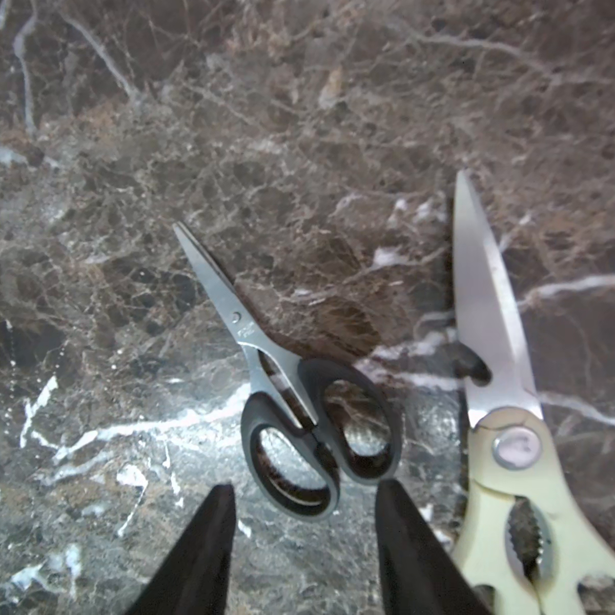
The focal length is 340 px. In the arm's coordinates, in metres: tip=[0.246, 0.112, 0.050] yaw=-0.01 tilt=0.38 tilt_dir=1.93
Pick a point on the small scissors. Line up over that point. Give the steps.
Small scissors: at (318, 438)
Spot straight below the gripper: (315, 437)
Error right in the picture ≈ 0.001 m
Error up in the picture ≈ 0.000 m
Picture right, in the arm's axes = (cos(yaw), sin(yaw)) = (cos(-0.01), sin(-0.01)) = (1.000, -0.010)
Picture up, in the arm's axes = (-sin(yaw), cos(yaw)) = (0.010, 1.000)
Move = error right × picture right + error up × picture up = 0.001 × (1.000, -0.010) + 0.000 × (0.010, 1.000) = (0.001, 0.000) m
Goal = tip + move = (0.246, 0.112) + (0.001, 0.000) = (0.247, 0.112) m
Distance to move = √(0.001² + 0.000²) = 0.001 m
Lined up before moving (within 0.02 m)? 0.001 < 0.02, so yes
